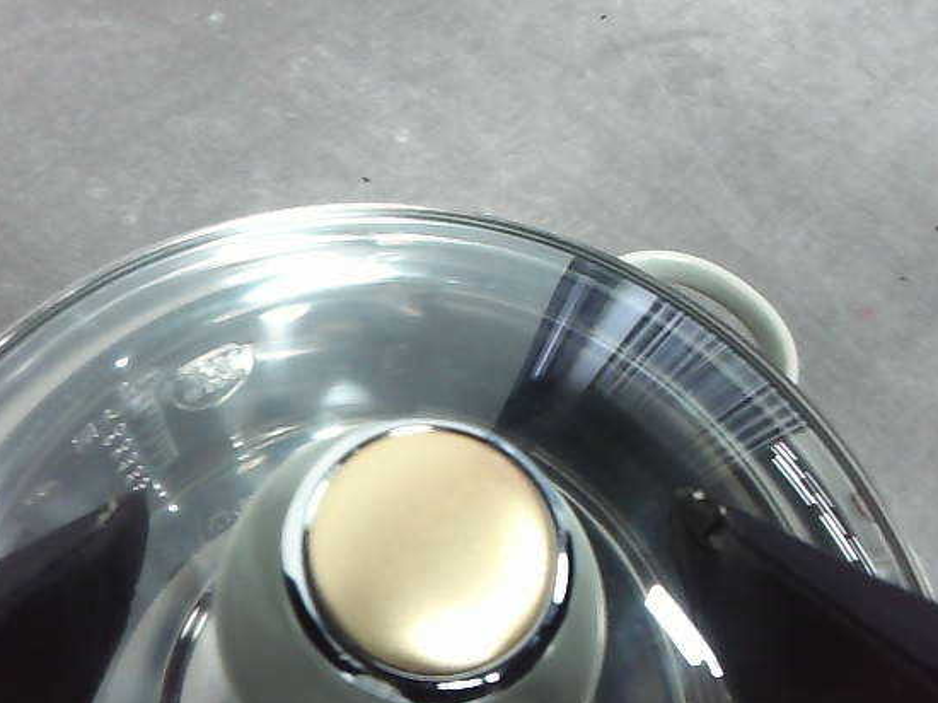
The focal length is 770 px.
Would the centre of the photo get closer to the lid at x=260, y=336 if the lid were nudged slightly leftward? Format: JSON Answer: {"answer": "no"}
If the round knob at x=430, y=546 and the lid were swept rightward together in the camera's view, which of the round knob or the lid would be at the back, liable to be bumped from behind? Format: JSON Answer: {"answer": "the lid"}
Does the round knob fall short of being as close to the camera as the lid? Format: JSON Answer: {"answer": "no"}
